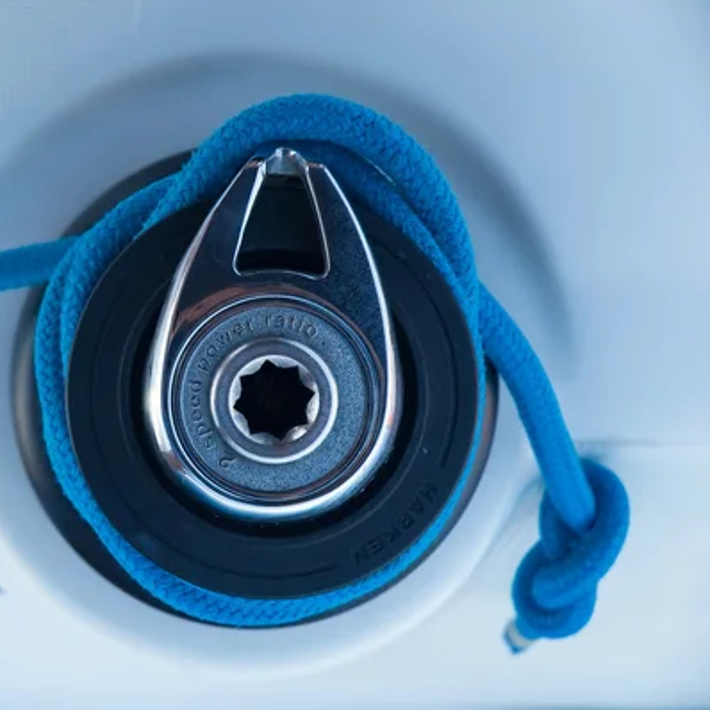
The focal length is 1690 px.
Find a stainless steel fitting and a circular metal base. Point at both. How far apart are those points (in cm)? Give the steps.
Stainless steel fitting: pixel (273, 363), depth ≈ 47.0 cm
Circular metal base: pixel (225, 537), depth ≈ 47.7 cm
Gap across the image ≈ 5.1 cm
Depth gap = 47.7 - 47.0 = 0.7 cm
Straight-line distance = √(gap across the image² + depth gap²) = √(5.1² + 0.7²) = 5.1 cm
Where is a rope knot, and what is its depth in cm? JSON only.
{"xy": [568, 564], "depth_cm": 56.9}
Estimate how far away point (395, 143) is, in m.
0.481
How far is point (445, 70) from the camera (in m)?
0.572
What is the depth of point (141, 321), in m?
0.478
